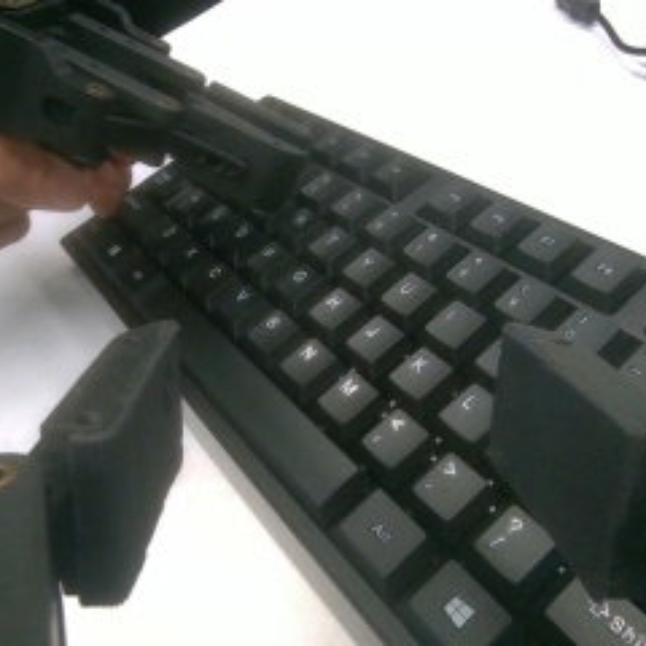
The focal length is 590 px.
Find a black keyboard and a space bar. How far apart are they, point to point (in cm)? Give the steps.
Black keyboard: pixel (343, 300), depth ≈ 19.2 cm
Space bar: pixel (316, 469), depth ≈ 15.6 cm
Difference in the image plane ≈ 4.8 cm
Depth difference = 19.2 − 15.6 = 3.6 cm
Total distance = √(difference in the image plane² + depth difference²) = √(4.8² + 3.6²) = 6.0 cm
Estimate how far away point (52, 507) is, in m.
0.068
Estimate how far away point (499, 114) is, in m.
0.260
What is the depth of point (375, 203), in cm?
21.8
